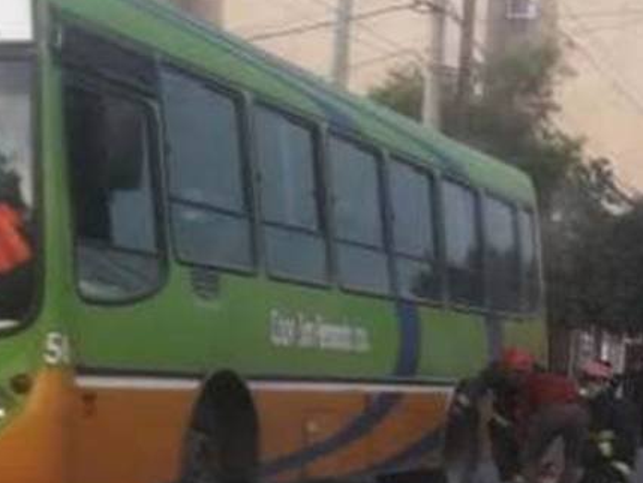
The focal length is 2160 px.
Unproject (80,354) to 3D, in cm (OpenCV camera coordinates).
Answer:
(-123, 58, 1111)

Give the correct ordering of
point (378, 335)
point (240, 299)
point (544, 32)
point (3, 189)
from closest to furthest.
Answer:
point (3, 189) → point (240, 299) → point (378, 335) → point (544, 32)

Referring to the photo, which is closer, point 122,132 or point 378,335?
point 122,132

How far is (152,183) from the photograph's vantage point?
39.7 ft

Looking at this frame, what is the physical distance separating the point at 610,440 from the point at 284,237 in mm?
4156

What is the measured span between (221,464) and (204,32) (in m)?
2.66

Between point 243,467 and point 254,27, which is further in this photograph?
point 254,27

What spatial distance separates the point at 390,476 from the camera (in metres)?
17.7

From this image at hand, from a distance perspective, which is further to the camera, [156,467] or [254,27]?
[254,27]

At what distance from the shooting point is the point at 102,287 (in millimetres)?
11427

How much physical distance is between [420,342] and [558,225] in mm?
23259

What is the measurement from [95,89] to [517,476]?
7.09 m

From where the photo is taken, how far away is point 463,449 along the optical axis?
60.7ft

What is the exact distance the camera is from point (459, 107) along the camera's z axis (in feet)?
99.1

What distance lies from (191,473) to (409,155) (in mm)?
5028

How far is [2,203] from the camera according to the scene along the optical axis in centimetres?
1092

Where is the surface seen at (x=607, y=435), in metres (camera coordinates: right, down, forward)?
(2.28, 1.54, 17.07)

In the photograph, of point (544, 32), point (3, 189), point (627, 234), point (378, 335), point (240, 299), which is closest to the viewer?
point (3, 189)

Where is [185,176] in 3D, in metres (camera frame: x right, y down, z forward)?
(-0.79, -0.38, 12.59)

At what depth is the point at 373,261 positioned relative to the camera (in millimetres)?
16044

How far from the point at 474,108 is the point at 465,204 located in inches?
758

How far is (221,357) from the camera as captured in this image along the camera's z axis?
12.9 m

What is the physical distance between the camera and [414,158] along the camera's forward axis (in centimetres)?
1728
